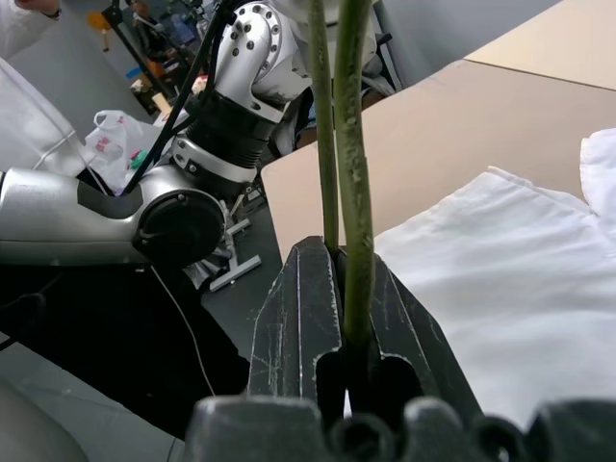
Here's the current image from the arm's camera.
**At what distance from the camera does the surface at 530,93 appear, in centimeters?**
approximately 45.8 centimeters

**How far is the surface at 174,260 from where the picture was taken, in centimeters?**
approximately 28.1 centimeters

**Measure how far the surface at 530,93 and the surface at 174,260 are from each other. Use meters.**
approximately 0.452 meters

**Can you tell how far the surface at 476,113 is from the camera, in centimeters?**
approximately 48.5 centimeters

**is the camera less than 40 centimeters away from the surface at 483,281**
yes

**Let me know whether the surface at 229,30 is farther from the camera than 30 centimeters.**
no

